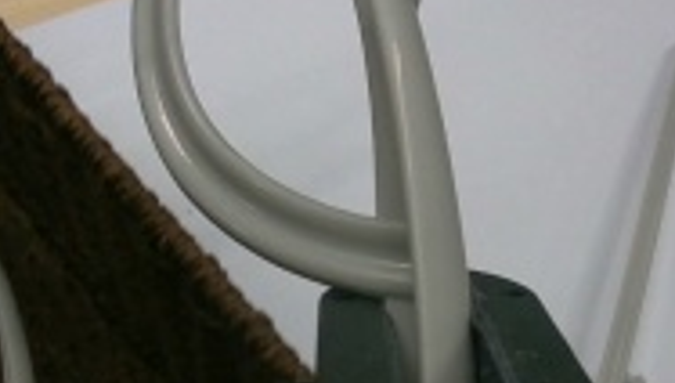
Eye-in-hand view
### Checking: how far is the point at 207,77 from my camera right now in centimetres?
43.9

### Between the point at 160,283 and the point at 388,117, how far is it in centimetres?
13.7

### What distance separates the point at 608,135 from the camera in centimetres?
44.8

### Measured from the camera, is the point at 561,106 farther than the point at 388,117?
Yes

